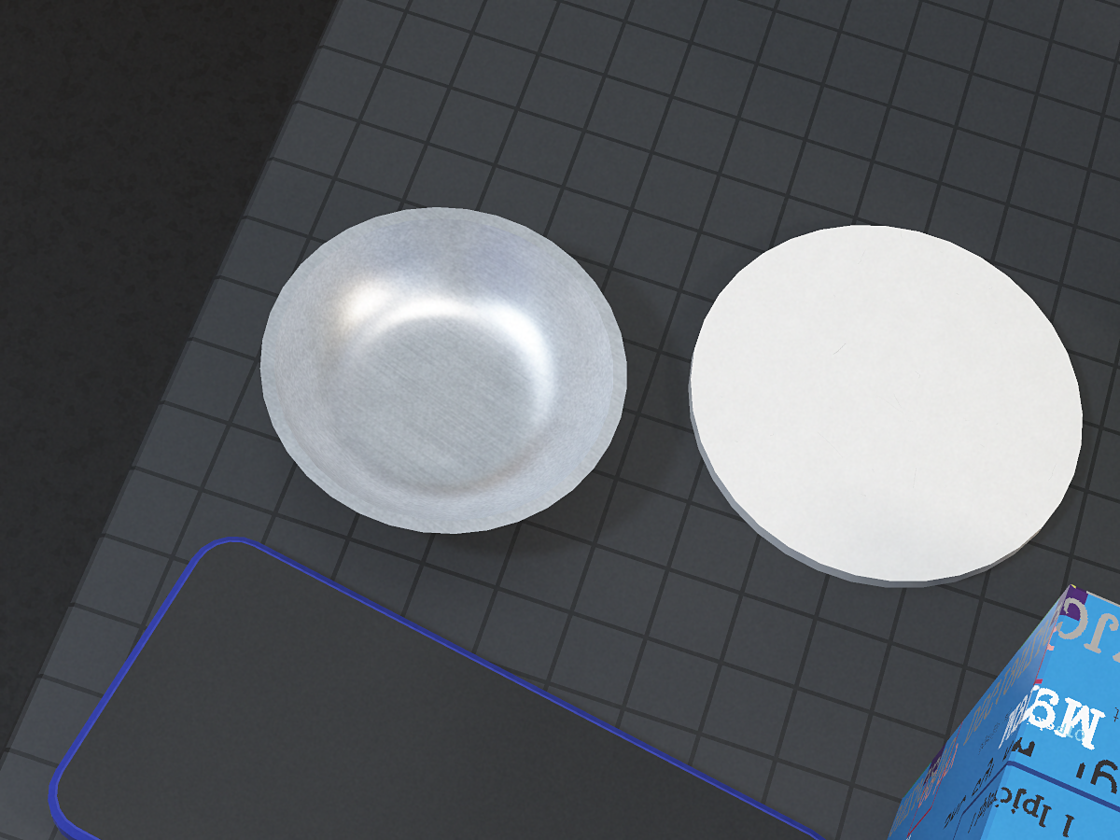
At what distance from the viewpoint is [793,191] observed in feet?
1.88

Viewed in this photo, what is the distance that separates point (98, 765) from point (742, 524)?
0.498 ft

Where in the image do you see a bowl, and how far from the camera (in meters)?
(443, 370), 0.537 meters

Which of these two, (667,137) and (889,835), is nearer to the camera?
(889,835)

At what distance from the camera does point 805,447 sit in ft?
1.76

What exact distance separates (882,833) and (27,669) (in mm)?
700

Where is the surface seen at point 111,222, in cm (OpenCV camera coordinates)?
(-23.5, -10.4, 123.4)

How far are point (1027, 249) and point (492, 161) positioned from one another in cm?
13.2

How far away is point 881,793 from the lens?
1.664 ft

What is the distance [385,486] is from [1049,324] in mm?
164

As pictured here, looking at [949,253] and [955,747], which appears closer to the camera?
[955,747]

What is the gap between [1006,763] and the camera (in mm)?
381

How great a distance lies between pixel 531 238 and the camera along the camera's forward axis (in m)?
0.54

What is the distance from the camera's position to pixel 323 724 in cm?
49.3

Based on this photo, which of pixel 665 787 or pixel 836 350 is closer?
pixel 665 787

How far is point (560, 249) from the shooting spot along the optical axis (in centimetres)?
53.4

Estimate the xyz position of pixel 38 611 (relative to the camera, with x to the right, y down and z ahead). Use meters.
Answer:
(-0.252, 0.093, 1.137)

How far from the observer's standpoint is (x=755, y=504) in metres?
0.53
